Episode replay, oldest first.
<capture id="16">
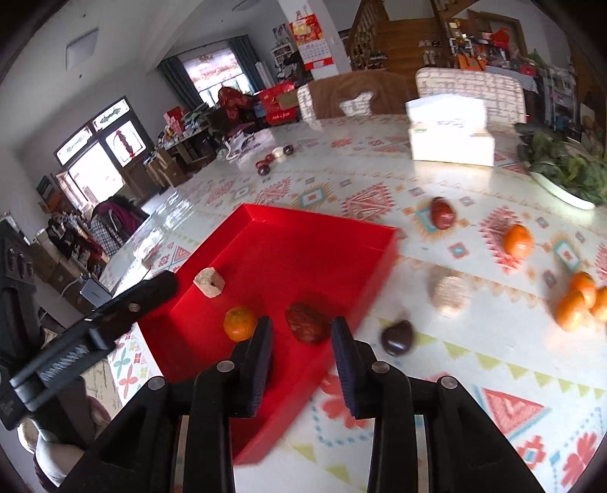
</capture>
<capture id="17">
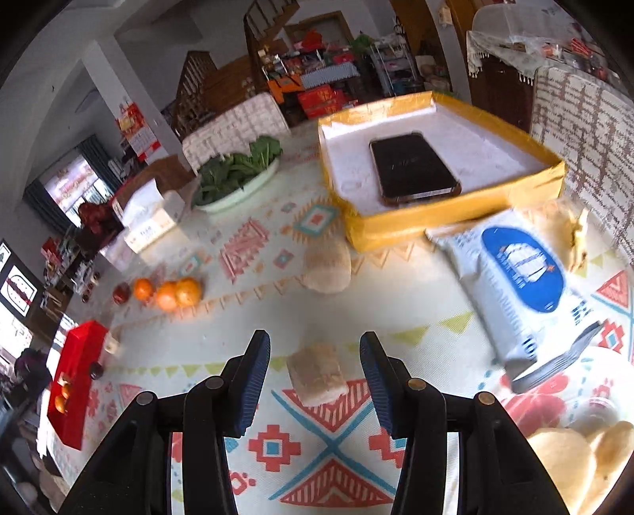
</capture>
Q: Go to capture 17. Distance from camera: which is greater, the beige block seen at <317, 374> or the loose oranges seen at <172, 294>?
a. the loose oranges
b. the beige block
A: a. the loose oranges
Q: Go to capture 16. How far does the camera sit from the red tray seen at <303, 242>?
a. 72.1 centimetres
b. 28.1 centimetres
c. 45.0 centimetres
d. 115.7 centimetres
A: b. 28.1 centimetres
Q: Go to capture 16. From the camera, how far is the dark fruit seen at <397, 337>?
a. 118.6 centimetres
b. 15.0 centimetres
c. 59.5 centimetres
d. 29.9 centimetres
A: b. 15.0 centimetres
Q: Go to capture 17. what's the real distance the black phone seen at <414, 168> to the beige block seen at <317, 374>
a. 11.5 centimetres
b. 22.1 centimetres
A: b. 22.1 centimetres
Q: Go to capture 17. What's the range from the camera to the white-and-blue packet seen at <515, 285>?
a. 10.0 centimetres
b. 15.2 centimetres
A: a. 10.0 centimetres
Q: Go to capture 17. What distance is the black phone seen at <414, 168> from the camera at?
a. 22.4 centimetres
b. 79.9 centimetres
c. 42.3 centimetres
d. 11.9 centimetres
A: a. 22.4 centimetres
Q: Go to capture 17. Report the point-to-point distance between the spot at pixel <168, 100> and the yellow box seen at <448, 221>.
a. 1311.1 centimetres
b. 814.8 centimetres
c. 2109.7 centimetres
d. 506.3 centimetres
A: d. 506.3 centimetres
